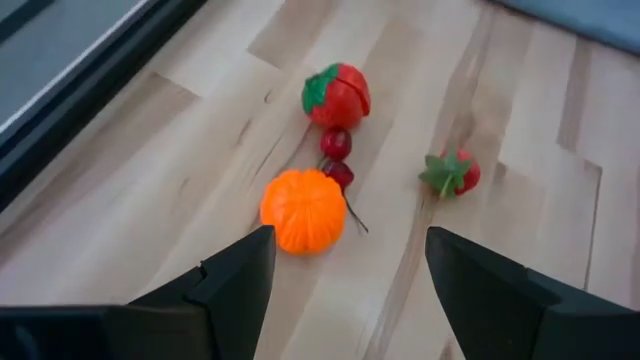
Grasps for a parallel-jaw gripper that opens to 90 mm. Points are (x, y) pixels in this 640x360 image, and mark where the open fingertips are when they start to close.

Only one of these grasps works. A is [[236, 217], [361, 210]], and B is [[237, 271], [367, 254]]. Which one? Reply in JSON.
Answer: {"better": "A", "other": "slips"}

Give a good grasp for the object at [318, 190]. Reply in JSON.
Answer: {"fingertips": [[247, 199], [355, 236]]}

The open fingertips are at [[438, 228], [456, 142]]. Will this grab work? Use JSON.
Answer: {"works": true}

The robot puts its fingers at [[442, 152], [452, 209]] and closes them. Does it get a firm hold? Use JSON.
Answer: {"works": true}

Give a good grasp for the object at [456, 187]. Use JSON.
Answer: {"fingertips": [[436, 149], [449, 212]]}

